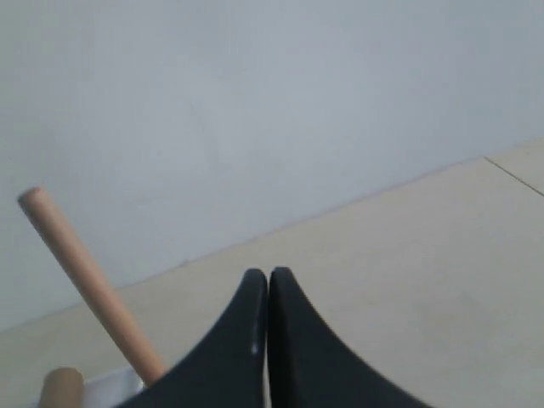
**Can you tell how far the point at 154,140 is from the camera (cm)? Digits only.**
69.6

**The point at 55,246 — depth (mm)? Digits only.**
380

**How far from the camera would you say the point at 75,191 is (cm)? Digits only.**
72.2

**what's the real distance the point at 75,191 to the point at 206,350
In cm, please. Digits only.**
72.3

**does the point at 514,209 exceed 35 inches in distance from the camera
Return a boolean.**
False

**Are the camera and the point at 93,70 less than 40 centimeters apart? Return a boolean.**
False

